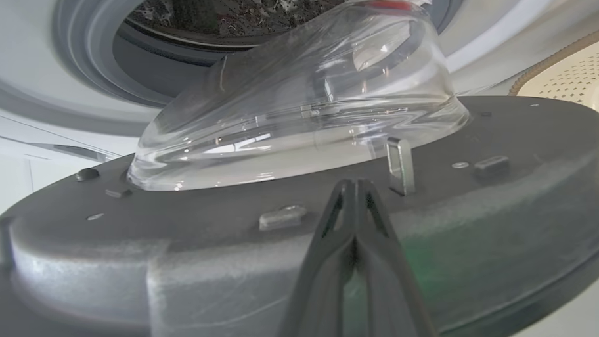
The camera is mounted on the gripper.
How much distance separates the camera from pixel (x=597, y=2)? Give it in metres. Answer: 0.25 metres
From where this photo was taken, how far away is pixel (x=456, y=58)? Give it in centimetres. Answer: 38 centimetres
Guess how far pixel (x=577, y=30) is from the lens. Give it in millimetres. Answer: 310 millimetres
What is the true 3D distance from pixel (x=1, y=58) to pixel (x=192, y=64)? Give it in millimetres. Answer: 158 millimetres
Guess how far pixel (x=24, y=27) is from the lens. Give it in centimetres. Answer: 24 centimetres
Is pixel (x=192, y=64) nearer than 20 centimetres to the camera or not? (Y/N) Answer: N
